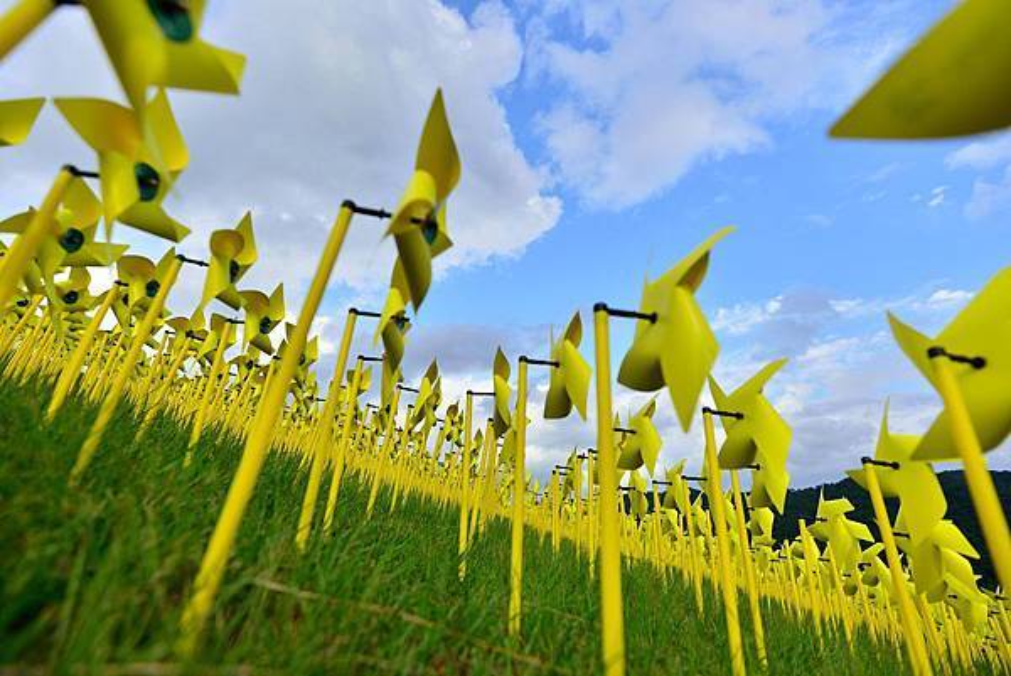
### How wide must the gripper open to fit around the yellow stick seen at (256, 447) in m?
0.025 metres.

### distance from the yellow stick seen at (256, 447) to the yellow pinwheel seen at (425, 206) in m?
0.370 metres.

### What's the overall length of the yellow stick seen at (256, 447) in m?
0.571 metres.

### Looking at this picture, how long is the yellow pinwheel seen at (425, 206) in m?
0.305 metres.

### What is the distance between the camera and the yellow stick seen at (256, 447) in m?
0.820 metres.

